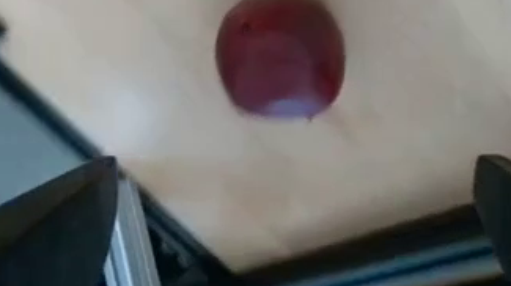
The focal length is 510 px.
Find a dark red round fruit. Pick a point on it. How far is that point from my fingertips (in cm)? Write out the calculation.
Where the fingertips would meet: pixel (295, 175), depth ≈ 10.9 cm
Dark red round fruit: pixel (280, 46), depth ≈ 16.3 cm
Ahead = object depth - fingertip depth = 16.3 - 10.9 = 5.4 cm
Right of the fingertips ≈ 0.1 cm
Down from the fingertips ≈ -3.2 cm
Straight-line distance = sqrt(ahead^2 + right^2 + down^2) = sqrt(5.4^2 + 0.1^2 + (-3.2)^2) = 6.3 cm
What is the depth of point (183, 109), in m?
0.23
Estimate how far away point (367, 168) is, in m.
0.23
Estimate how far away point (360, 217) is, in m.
0.25
